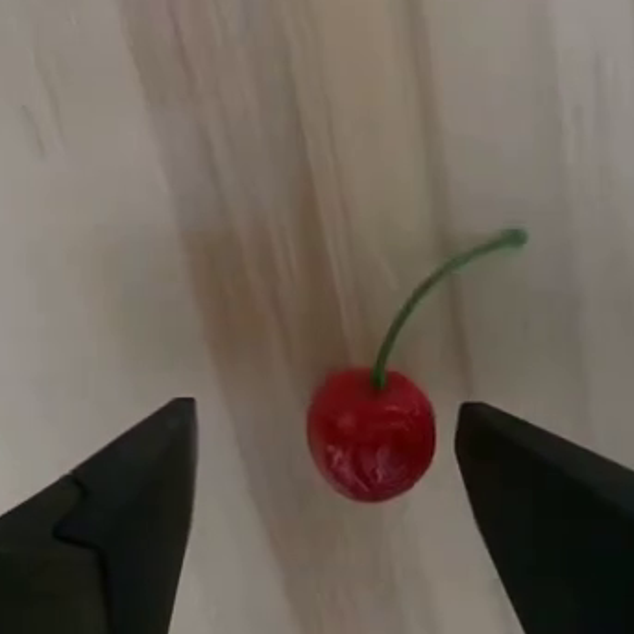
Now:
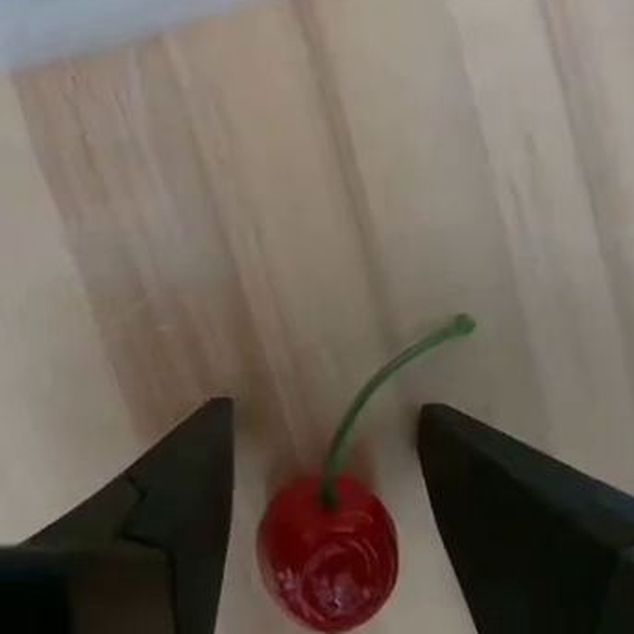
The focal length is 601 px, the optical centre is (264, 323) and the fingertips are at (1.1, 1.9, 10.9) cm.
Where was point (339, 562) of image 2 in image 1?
[385, 437]
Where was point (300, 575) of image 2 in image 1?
[348, 447]
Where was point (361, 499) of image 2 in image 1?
[407, 388]
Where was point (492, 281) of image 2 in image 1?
[547, 200]
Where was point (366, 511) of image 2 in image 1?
[410, 401]
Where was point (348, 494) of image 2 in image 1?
[396, 382]
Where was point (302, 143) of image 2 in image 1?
[383, 48]
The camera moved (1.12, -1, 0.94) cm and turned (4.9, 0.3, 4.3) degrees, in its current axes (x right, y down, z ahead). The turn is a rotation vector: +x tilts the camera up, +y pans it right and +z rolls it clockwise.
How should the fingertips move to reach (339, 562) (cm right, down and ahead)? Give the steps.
Same point in image 1: (385, 437)
Lens distortion: small
Corrected for the turn = (385, 437) rotated by (-4.9, -0.3, -4.3) degrees = (394, 482)
Disparity in y = 482 - 562 = -80 px
Pixels from centre = 482 - 323 = 159 px
Depth = (focal length · move down - pixels from centre · move ahead) / disparity = (601 · (-1) - 159 · 0.94) / (-80) = (-601 - 149.46) / (-80) = -750.46 / (-80) = 9.4 cm
Right of the camera = (x - centre x) · depth / focal length = (339 - 264) · 9.4 / 601 = 1.2 cm
Down from the camera = (y - centre y) · depth / focal length = (562 - 323) · 9.4 / 601 = 3.7 cm
Offset = (right, down, depth) - fingertips = (1.2, 3.7, 9.4) - (1.1, 1.9, 10.9) = (0.1, 1.8, -1.5) cm
Between the fingers? maybe
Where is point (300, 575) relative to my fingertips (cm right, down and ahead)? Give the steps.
Same point in image 1: (348, 447)
Lens distortion: small
Corrected for the turn = (348, 447) rotated by (-4.9, -0.3, -4.3) degrees = (358, 495)
Disparity in y = 495 - 575 = -80 px
Pixels from centre = 495 - 323 = 172 px
Depth = (focal length · move down - pixels from centre · move ahead) / disparity = (601 · (-1) - 172 · 0.94) / (-80) = (-601 - 161.68) / (-80) = -762.68 / (-80) = 9.5 cm
Right of the camera = (x - centre x) · depth / focal length = (300 - 264) · 9.5 / 601 = 0.6 cm
Down from the camera = (y - centre y) · depth / focal length = (575 - 323) · 9.5 / 601 = 4.0 cm
Offset = (right, down, depth) - fingertips = (0.6, 4.0, 9.5) - (1.1, 1.9, 10.9) = (-0.5, 2.1, -1.4) cm
Between the fingers? maybe
